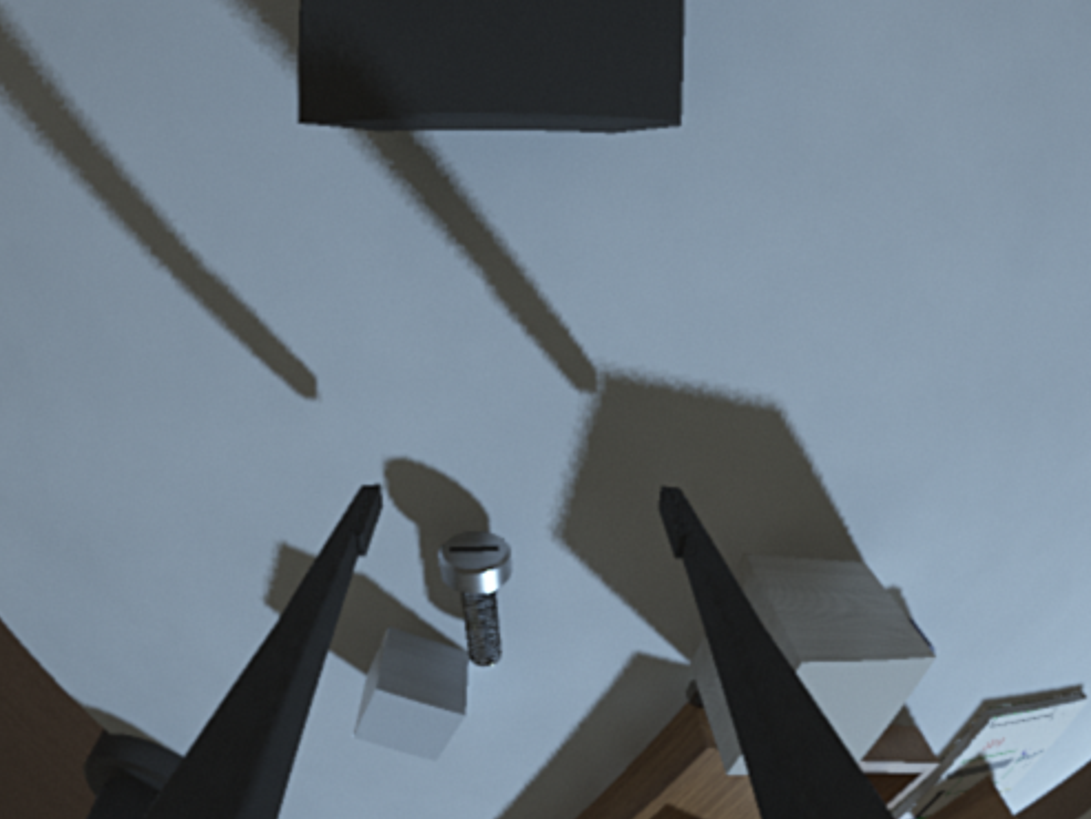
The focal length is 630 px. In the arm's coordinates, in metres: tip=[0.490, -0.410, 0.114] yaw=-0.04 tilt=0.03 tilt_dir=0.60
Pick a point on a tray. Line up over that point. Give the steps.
Tray: pixel (698, 804)
Where the gripper would land: (519, 462)
Gap right in the image ≈ 0.092 m
Gap up in the image ≈ -0.207 m
Image right, in the arm's axes = (cos(yaw), sin(yaw)) = (cos(-0.04), sin(-0.04)) = (0.999, -0.040)
Image up, in the arm's axes = (-sin(yaw), cos(yaw)) = (0.040, 0.999)
Move = gap right × image right + gap up × image up = 0.092 × (0.999, -0.040) + (-0.207) × (0.040, 0.999) = (0.084, -0.210) m
Goal = tip + move = (0.490, -0.410) + (0.084, -0.210) = (0.574, -0.620) m
Length of the move = √(0.084² + (-0.210)²) = 0.226 m
Already lined up (within 0.02 m)? 0.226 ≥ 0.02, so no
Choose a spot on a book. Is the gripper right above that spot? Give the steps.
Book: pixel (990, 753)
Where the gripper would land: (519, 462)
Gap right in the image ≈ 0.296 m
Gap up in the image ≈ -0.227 m
Image right, in the arm's axes = (cos(yaw), sin(yaw)) = (cos(-0.04), sin(-0.04)) = (0.999, -0.040)
Image up, in the arm's axes = (-sin(yaw), cos(yaw)) = (0.040, 0.999)
Move = gap right × image right + gap up × image up = 0.296 × (0.999, -0.040) + (-0.227) × (0.040, 0.999) = (0.287, -0.239) m
Goal = tip + move = (0.490, -0.410) + (0.287, -0.239) = (0.777, -0.649) m
Length of the move = √(0.287² + (-0.239)²) = 0.373 m
Lined up (within 0.02 m)? 0.373 ≥ 0.02, so no
